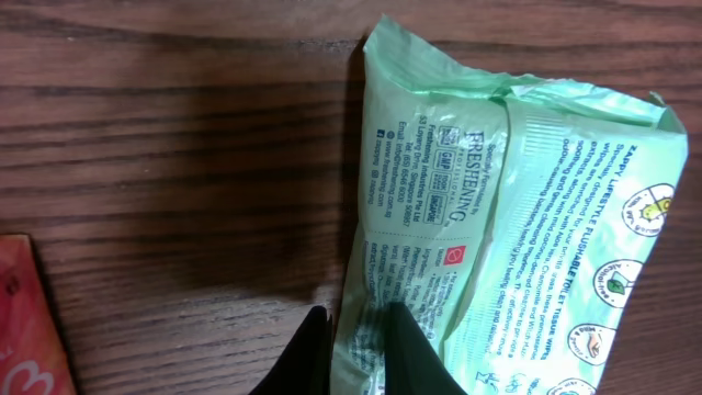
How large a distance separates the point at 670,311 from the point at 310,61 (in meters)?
0.166

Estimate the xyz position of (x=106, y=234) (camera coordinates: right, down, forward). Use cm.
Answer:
(-6.0, 0.9, 8.7)

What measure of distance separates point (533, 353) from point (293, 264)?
2.78 inches

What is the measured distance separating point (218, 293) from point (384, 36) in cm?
7.9

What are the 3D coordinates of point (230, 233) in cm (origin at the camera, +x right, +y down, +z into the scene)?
(-3.2, 0.9, 9.3)

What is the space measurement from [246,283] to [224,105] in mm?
48

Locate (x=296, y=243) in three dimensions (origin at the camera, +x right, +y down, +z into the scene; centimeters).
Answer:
(-1.5, 1.2, 9.8)

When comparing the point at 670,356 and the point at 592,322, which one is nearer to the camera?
the point at 592,322

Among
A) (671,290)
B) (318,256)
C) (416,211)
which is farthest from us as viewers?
(671,290)

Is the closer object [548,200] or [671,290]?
[548,200]

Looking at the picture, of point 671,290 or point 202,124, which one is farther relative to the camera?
point 671,290

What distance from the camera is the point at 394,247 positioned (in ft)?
0.271

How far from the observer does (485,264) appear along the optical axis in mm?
87

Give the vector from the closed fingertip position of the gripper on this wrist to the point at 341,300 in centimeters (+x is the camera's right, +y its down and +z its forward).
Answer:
(-0.2, -0.3, 1.1)

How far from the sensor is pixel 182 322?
9.8cm

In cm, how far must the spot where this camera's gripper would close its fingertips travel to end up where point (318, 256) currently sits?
2.0

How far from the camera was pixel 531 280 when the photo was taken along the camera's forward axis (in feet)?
0.295

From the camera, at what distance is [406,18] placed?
8.7 centimetres

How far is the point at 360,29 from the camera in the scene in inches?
3.36

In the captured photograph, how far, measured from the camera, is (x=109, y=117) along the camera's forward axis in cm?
8.0

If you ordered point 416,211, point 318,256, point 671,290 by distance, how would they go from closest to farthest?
point 416,211, point 318,256, point 671,290

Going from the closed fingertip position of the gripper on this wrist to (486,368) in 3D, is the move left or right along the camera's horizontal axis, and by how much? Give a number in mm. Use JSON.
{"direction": "right", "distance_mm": 38}

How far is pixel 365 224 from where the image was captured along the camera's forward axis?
0.082 meters

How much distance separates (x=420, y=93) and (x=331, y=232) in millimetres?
44

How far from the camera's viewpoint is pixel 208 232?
0.302 feet

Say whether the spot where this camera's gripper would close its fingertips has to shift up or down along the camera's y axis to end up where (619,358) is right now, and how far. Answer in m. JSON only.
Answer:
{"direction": "down", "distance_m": 0.031}

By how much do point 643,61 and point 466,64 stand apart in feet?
0.189
